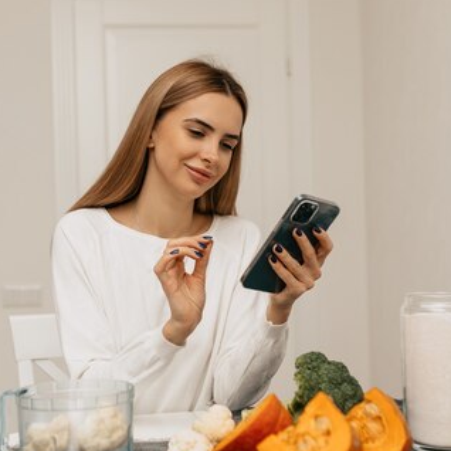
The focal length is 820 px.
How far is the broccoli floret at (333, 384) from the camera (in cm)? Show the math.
Edge pixels: (293, 393), (364, 393)
Real size ≈ 8.3 cm
Size in the image = 364 − 293 = 71 px
Distance = focal length × real size / size in the image = 820 × 8.3 / 71 = 95.9 cm
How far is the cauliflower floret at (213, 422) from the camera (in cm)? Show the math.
Edge pixels: (227, 407), (205, 437)
Real size ≈ 4.3 cm
Size in the image = √((227 − 205)² + (437 − 407)²) = 37 px
Distance = focal length × real size / size in the image = 820 × 4.3 / 37 = 95.3 cm
